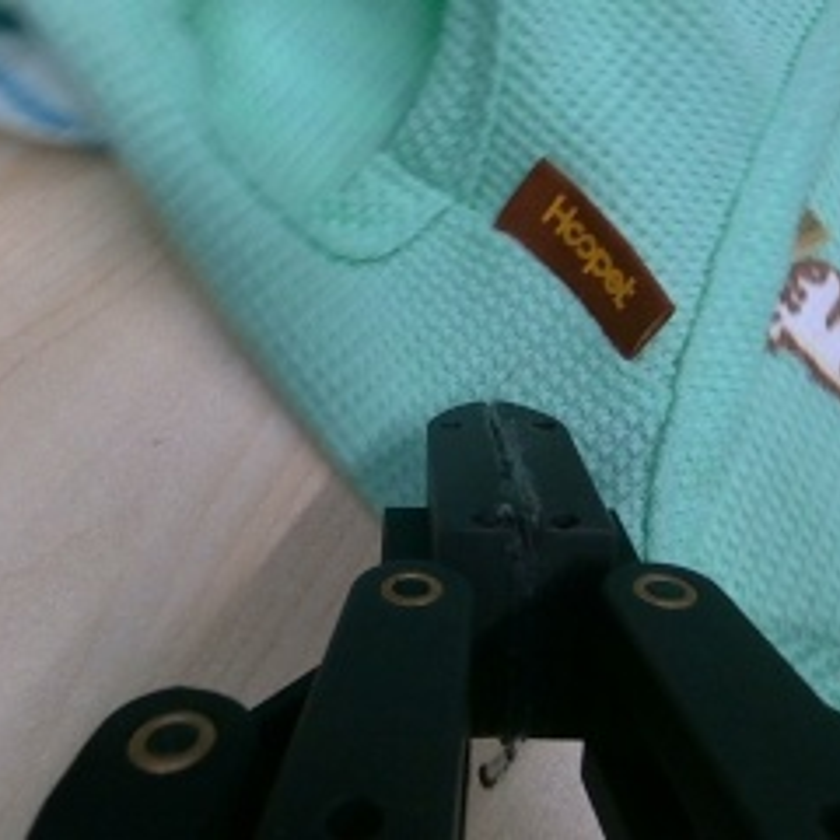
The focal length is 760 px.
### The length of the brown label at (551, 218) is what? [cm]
I make the brown label at (551, 218) about 2.6 cm.

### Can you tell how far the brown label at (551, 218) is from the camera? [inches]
4.0 in, roughly.

